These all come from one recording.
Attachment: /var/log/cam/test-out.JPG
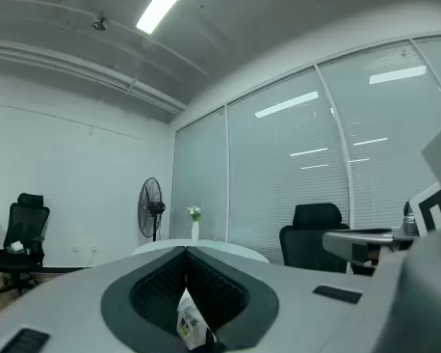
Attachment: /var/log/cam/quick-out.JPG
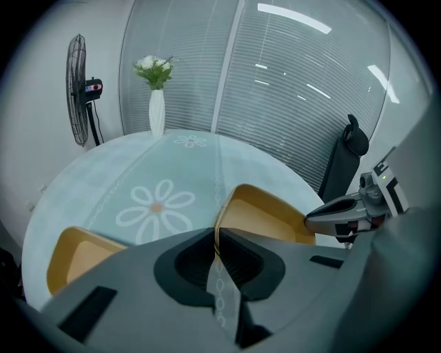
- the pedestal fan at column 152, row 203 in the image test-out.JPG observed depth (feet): 5.4
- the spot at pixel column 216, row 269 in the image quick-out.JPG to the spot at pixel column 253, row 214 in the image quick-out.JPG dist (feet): 0.4
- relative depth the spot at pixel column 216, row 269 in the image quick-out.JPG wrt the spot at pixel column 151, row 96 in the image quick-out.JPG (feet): -0.7
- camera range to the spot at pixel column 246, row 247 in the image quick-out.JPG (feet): 0.2
